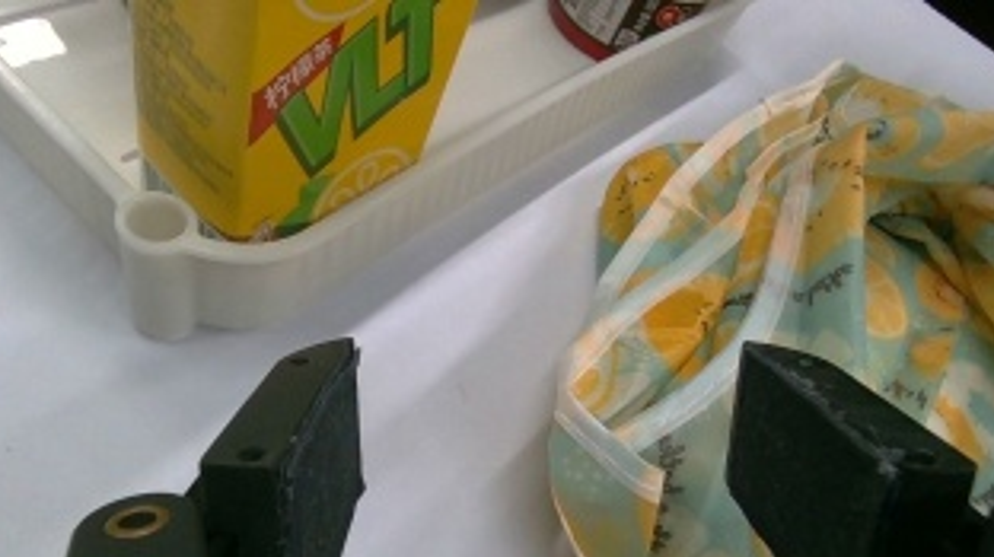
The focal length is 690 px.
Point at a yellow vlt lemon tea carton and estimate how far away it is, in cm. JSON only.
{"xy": [288, 87], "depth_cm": 13.8}
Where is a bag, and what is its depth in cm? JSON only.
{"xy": [966, 246], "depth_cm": 30.4}
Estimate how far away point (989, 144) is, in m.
0.244
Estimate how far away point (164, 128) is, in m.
0.155
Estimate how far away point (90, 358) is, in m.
0.167
